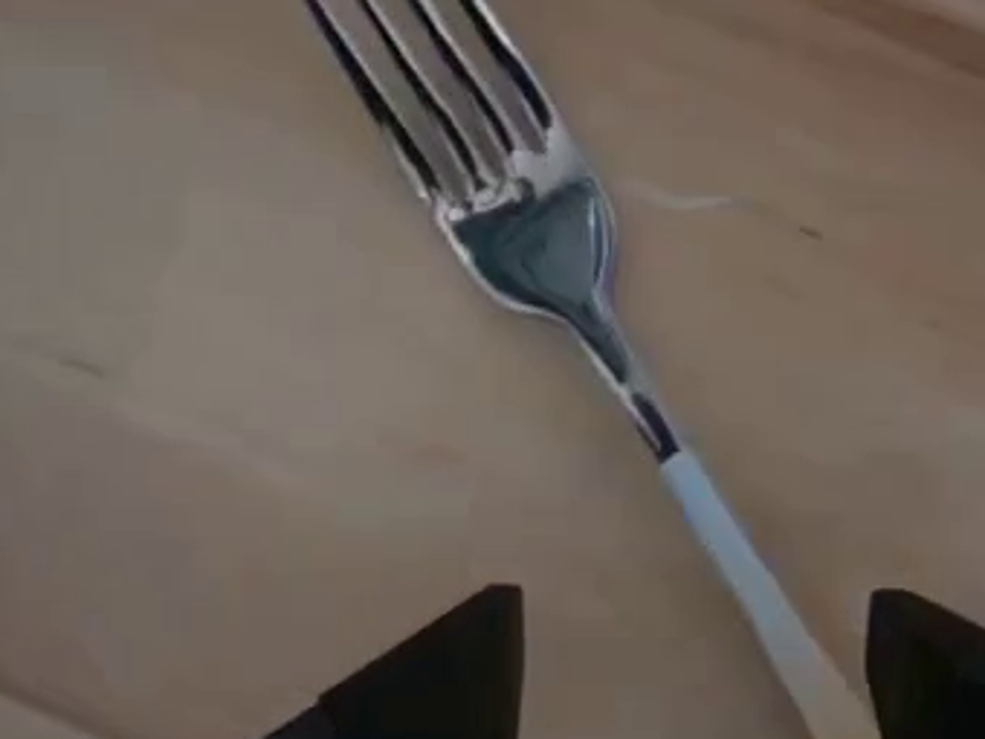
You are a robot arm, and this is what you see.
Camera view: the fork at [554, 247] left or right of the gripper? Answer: left
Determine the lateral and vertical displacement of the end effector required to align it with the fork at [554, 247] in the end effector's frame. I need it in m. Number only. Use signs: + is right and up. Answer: (-0.019, 0.040)
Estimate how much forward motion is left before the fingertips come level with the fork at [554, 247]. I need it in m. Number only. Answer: 0.035
